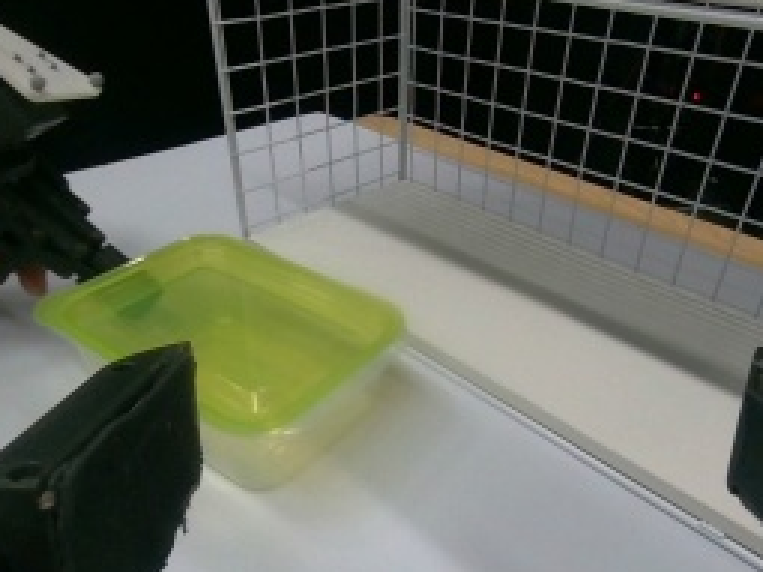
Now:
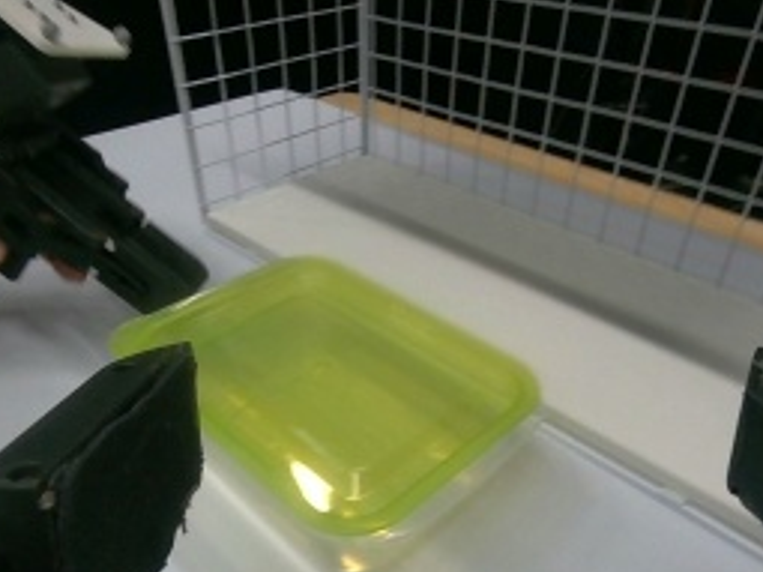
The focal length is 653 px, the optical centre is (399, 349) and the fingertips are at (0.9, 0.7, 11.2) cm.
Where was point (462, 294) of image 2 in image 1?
[500, 322]
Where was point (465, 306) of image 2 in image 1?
[502, 334]
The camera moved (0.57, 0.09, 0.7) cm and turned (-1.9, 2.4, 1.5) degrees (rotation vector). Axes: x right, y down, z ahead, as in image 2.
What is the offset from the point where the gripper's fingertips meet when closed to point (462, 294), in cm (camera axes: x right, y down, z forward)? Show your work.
Same point in image 1: (500, 322)
Lens distortion: small
With the camera's turn undone = (500, 322) rotated by (1.9, -2.4, -1.5) degrees = (471, 298)
Parallax in x = 471 - 462 = 9 px, too small to triangulate
Estimated depth ≈ 36.3 cm
Right of the camera = (x - centre x) × depth / focal length = (462 - 399) × 36.3 / 653 = 3.5 cm
Down from the camera = (y - centre y) × depth / focal length = (294 - 349) × 36.3 / 653 = -3.1 cm
From the fingertips = (right, down, depth) - fingertips = (3.5, -3.1, 36.3) - (0.9, 0.7, 11.2) = (2.6, -3.8, 25.1) cm
If I closed now, would that point be between the fingertips? no
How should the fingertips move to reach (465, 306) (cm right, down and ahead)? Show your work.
Same point in image 1: (502, 334)
Lens distortion: small
With the camera's turn undone = (502, 334) rotated by (1.9, -2.4, -1.5) degrees = (474, 310)
Parallax in x = 474 - 465 = 9 px, too small to triangulate
Estimated depth ≈ 35.5 cm
Right of the camera = (x - centre x) × depth / focal length = (465 - 399) × 35.5 / 653 = 3.6 cm
Down from the camera = (y - centre y) × depth / focal length = (306 - 349) × 35.5 / 653 = -2.3 cm
From the fingertips = (right, down, depth) - fingertips = (3.6, -2.3, 35.5) - (0.9, 0.7, 11.2) = (2.7, -3.0, 24.3) cm
If I closed now, would that point be between the fingertips? no
